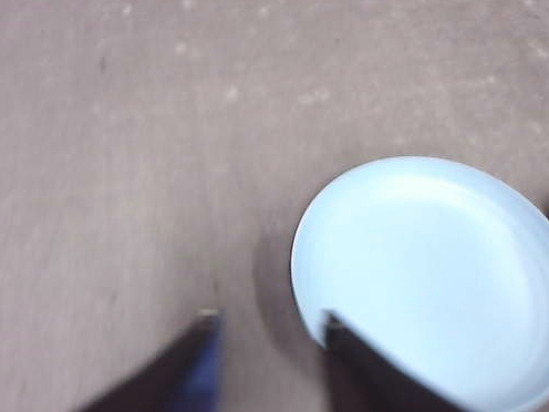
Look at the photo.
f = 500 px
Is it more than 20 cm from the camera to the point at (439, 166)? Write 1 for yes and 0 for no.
1
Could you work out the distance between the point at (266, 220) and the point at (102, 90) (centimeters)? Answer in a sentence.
The actual distance between the point at (266, 220) and the point at (102, 90) is close to 21 cm.
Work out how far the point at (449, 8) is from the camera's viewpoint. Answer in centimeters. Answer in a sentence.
From the look of it, the point at (449, 8) is 57 cm from the camera.
